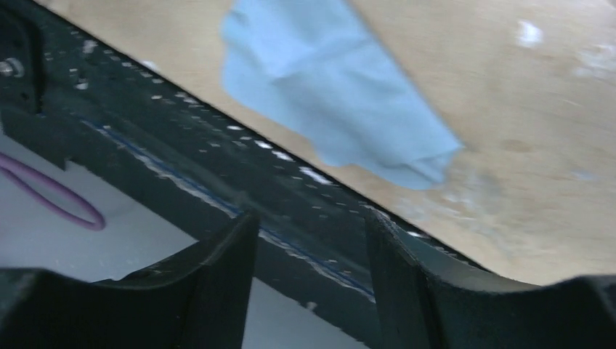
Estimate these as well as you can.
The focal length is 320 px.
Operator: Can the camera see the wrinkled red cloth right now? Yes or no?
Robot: No.
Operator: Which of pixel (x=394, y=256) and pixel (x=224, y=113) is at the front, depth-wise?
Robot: Pixel (x=394, y=256).
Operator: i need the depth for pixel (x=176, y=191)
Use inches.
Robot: 9.1 in.
